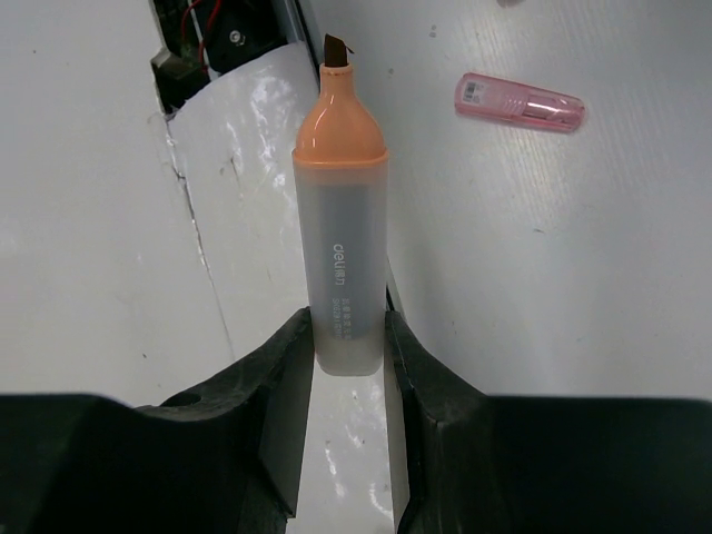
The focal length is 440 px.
Prompt: What is the depth value of the uncapped orange marker at (340, 256)?
1) 0.069 meters 2) 0.199 meters 3) 0.117 meters
Response: 3) 0.117 meters

Prompt: What depth does the camera see the point at (39, 285) at?
1) 0.453 meters 2) 0.207 meters
Response: 1) 0.453 meters

Prompt: I want to know how far the point at (457, 68) is from the camera.
1) 0.143 meters 2) 0.313 meters
Response: 2) 0.313 meters

Prompt: Please tell me the depth of the point at (447, 48) as seen from the camera.
1) 1.063 meters 2) 0.472 meters 3) 0.314 meters 4) 0.708 meters
Response: 3) 0.314 meters

Prompt: Which is closer to the camera if you compare the point at (137, 18) and the point at (348, 359)?
1) the point at (348, 359) 2) the point at (137, 18)
Response: 1) the point at (348, 359)

